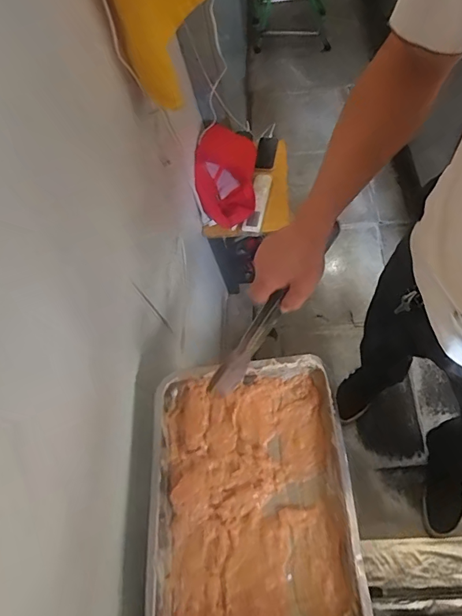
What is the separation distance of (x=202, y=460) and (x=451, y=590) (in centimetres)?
87.3

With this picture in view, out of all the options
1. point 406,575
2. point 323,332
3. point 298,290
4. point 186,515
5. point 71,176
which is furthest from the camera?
point 323,332

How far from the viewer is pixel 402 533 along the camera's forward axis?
119.8cm

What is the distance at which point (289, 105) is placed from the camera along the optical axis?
70.60 inches

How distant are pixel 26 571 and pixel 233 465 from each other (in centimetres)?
27.4

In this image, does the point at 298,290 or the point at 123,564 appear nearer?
the point at 298,290

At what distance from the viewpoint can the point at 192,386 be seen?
67.3 cm

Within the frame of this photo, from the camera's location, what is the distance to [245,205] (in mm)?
1095

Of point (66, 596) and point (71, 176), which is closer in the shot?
point (66, 596)

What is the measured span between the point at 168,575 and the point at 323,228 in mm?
476

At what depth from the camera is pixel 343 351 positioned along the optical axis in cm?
137.8

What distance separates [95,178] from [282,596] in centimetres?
76.5

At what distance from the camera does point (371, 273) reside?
4.693ft

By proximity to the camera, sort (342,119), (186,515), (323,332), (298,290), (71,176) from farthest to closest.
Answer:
1. (323,332)
2. (71,176)
3. (186,515)
4. (298,290)
5. (342,119)

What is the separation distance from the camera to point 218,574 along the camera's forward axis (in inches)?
23.69

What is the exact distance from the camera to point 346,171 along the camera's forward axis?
17.57 inches

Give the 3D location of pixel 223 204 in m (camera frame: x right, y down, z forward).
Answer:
(-0.019, -0.302, 1.168)

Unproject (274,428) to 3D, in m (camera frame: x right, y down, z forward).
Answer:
(0.068, 0.168, 0.654)

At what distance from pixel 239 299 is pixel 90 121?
2.814ft

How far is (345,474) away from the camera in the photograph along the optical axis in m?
0.58

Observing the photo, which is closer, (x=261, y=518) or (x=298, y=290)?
(x=298, y=290)

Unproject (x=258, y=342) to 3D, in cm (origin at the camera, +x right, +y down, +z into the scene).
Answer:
(4.0, 4.1, 59.3)

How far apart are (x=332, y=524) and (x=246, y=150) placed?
96.4 cm
